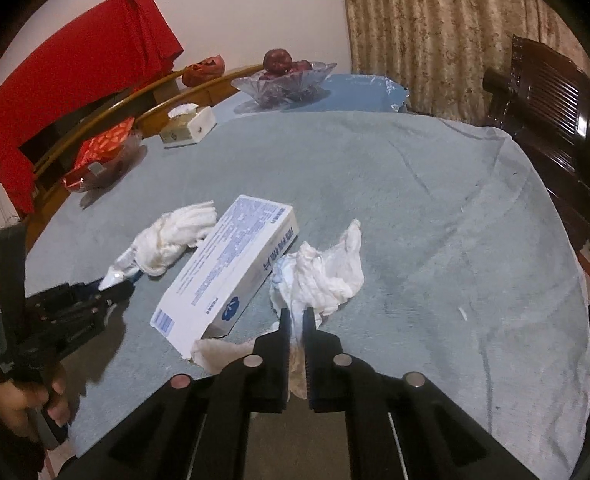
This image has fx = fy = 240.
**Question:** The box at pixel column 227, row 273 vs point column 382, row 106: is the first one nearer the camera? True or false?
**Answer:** True.

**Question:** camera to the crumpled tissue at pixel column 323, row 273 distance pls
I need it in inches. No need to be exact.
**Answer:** It's roughly 5 in from the lens.

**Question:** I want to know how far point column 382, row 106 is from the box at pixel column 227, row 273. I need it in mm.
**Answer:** ~555 mm

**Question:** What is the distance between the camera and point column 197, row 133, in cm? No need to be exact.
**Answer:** 45 cm or so.

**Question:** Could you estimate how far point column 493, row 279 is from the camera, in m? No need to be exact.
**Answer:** That's 0.14 m.

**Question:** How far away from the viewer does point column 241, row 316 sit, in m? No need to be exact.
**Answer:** 0.17 m from the camera.

